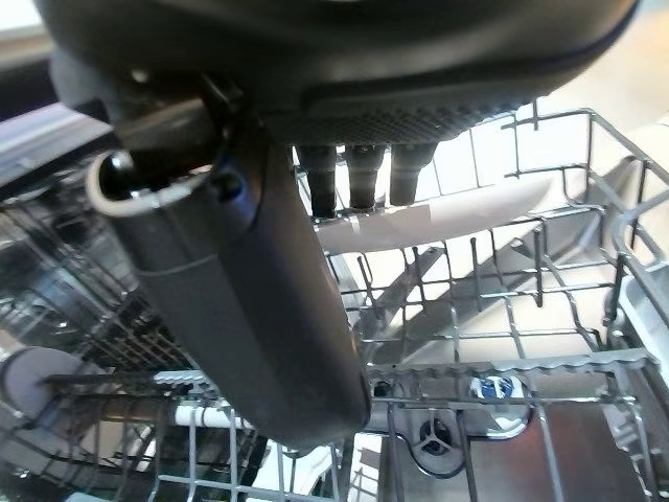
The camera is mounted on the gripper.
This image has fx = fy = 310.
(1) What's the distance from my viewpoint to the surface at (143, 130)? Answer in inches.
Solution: about 2.0 inches
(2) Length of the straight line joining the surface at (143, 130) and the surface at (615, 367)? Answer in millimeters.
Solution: about 197 millimeters
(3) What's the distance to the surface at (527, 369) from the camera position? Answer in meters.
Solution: about 0.149 meters
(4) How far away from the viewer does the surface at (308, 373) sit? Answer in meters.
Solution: about 0.077 meters
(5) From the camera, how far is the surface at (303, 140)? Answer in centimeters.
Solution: about 7.2 centimeters
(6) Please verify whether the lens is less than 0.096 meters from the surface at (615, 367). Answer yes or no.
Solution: no
